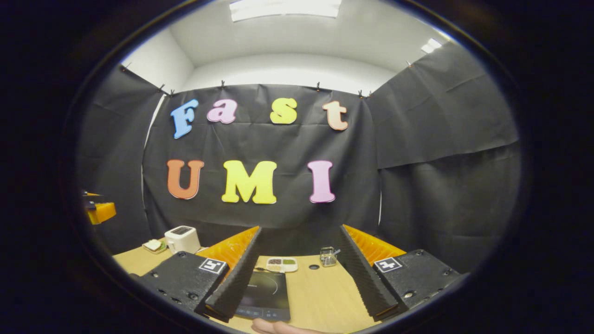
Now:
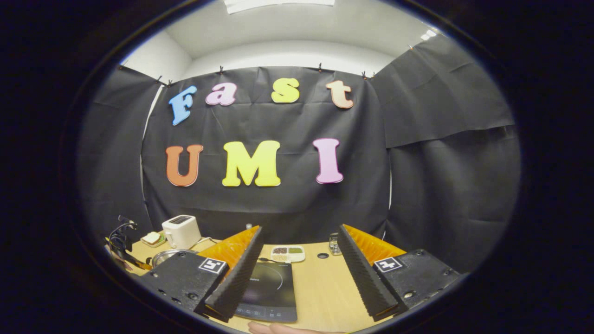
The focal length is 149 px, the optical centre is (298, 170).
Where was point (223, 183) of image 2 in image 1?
[223, 198]
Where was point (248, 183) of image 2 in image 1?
[246, 199]
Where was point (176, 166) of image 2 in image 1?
[177, 179]
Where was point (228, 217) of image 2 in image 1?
[227, 230]
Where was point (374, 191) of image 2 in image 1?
[364, 209]
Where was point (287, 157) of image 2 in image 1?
[284, 177]
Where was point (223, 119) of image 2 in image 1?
[224, 137]
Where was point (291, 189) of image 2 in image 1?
[286, 207]
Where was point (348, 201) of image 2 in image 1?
[339, 218]
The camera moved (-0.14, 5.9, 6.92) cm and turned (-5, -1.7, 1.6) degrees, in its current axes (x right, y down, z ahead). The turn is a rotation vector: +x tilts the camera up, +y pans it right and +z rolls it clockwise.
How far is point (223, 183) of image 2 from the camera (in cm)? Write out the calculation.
Same point in image 1: (223, 198)
Lens distortion: too large to triangulate
Depth ≈ 85.2 cm
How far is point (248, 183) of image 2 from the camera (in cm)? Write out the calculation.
Same point in image 1: (246, 199)
Lens distortion: too large to triangulate
Depth ≈ 86.8 cm
